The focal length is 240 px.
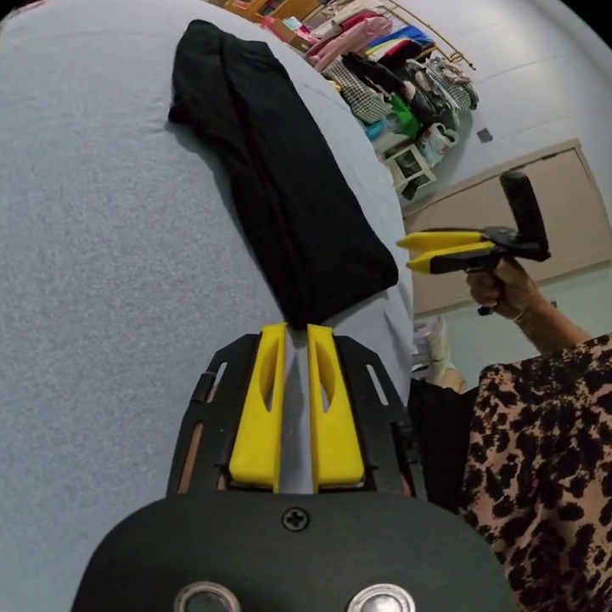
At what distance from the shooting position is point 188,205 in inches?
6.66

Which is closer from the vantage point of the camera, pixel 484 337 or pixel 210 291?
pixel 210 291

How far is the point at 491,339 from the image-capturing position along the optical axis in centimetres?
181.7

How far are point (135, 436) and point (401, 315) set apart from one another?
376 mm

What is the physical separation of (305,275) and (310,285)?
0.035 ft

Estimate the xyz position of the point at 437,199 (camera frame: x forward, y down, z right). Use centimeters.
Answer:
(184.0, -96.0, 115.6)

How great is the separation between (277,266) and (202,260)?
0.07 metres

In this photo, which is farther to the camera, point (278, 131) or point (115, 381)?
point (278, 131)

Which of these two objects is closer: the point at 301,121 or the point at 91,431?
the point at 91,431

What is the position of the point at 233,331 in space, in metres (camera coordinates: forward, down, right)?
(0.174, 0.019, -0.055)

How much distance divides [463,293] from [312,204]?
2.16 m

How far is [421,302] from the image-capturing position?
2.18m

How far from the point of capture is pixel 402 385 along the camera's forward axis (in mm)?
332

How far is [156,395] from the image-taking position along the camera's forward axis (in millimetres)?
122

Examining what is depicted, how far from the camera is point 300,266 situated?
0.22 meters

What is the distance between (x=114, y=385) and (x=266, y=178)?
21.2 centimetres

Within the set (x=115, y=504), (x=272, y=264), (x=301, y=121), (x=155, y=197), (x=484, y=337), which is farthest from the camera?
(x=484, y=337)

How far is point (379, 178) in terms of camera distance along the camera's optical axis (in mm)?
487

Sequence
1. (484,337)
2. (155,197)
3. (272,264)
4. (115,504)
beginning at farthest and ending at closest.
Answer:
(484,337) → (272,264) → (155,197) → (115,504)

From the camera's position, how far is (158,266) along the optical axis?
0.470 ft

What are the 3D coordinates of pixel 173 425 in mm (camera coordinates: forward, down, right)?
(124, 74, -84)

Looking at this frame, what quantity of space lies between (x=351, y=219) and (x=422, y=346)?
137.3 cm

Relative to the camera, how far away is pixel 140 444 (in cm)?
10.5
